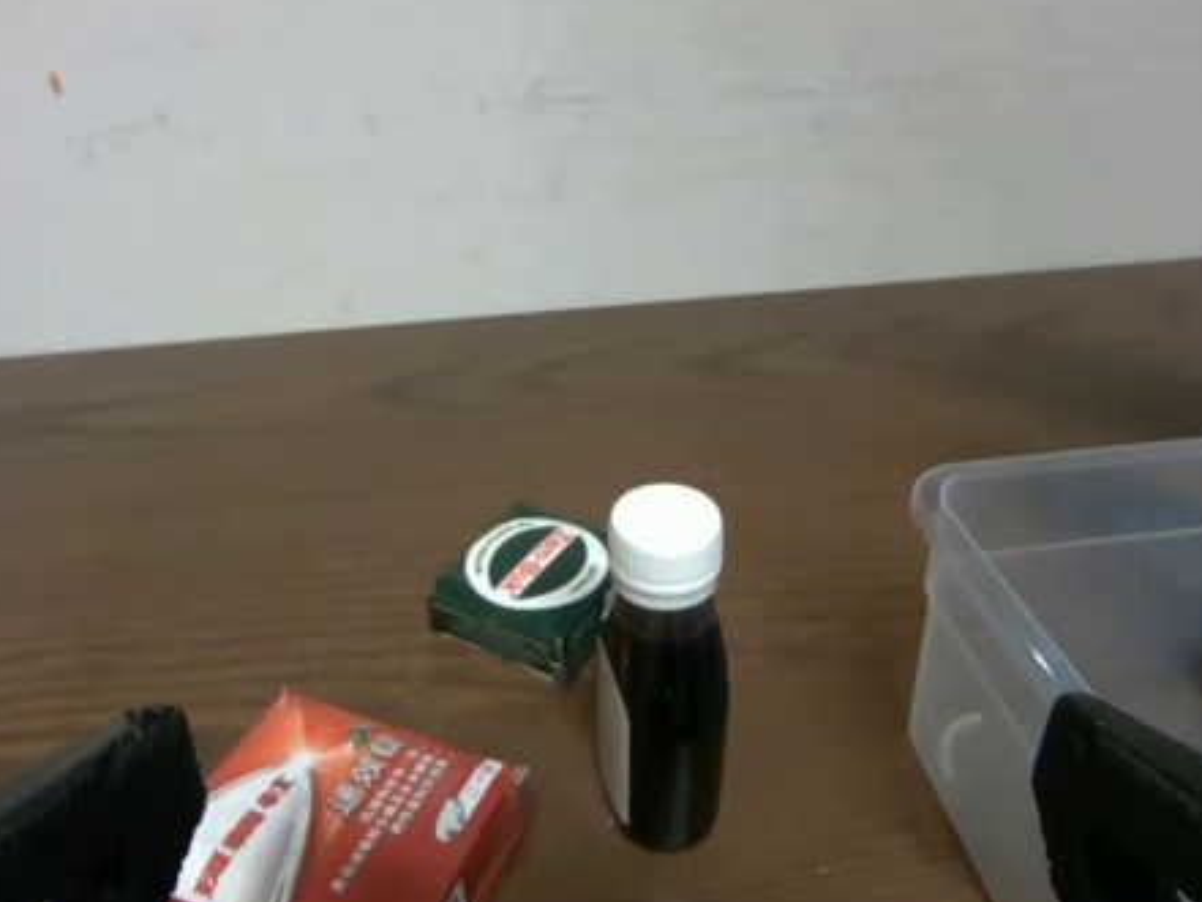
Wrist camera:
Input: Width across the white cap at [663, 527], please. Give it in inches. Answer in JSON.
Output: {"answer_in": 1.1}
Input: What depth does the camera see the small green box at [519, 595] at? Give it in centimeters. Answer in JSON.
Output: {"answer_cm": 33.5}
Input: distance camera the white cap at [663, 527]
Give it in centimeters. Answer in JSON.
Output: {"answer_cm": 22.6}
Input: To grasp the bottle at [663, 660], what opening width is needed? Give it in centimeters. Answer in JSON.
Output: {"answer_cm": 3.5}
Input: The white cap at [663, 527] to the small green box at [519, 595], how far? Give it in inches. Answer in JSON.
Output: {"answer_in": 4.9}
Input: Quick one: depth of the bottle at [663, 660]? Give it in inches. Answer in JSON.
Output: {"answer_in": 9.3}
